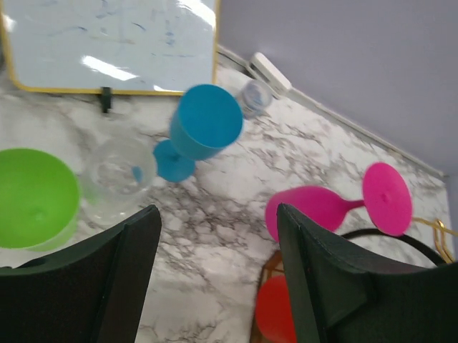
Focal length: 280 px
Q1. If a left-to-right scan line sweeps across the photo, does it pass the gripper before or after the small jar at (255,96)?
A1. Before

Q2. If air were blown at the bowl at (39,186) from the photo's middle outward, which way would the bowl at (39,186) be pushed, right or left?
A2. Left

